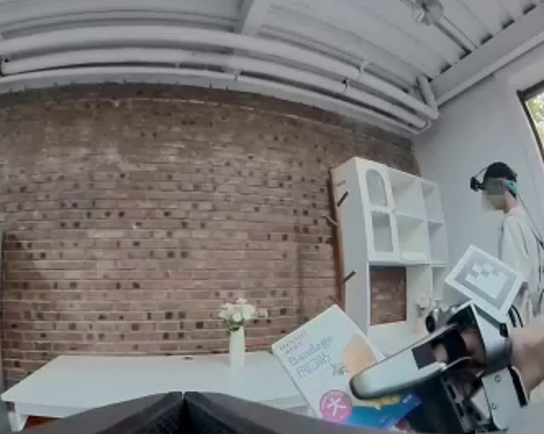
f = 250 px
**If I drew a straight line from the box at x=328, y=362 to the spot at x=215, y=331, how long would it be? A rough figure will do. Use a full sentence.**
distance from the box at x=328, y=362 to the spot at x=215, y=331 is roughly 1.3 m

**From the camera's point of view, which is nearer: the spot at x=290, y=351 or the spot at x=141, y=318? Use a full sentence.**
The nearer to the camera, of the spot at x=290, y=351 and the spot at x=141, y=318, is the spot at x=290, y=351.

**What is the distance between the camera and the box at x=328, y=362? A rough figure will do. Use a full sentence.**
Seen from the camera, the box at x=328, y=362 lies at a depth of 0.2 m.

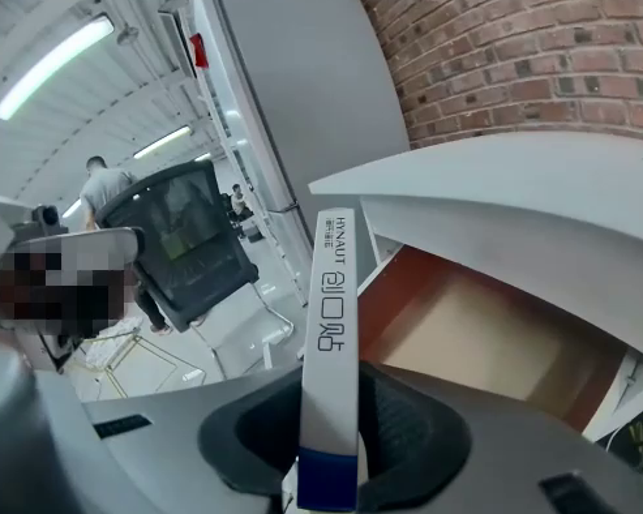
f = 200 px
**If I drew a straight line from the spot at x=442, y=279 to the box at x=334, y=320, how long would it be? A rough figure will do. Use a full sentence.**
distance from the spot at x=442, y=279 to the box at x=334, y=320 is roughly 0.3 m

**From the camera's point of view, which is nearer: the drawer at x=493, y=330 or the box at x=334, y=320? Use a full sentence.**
The nearer to the camera, of the drawer at x=493, y=330 and the box at x=334, y=320, is the box.

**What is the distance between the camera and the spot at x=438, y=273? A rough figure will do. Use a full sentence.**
Seen from the camera, the spot at x=438, y=273 lies at a depth of 0.3 m.

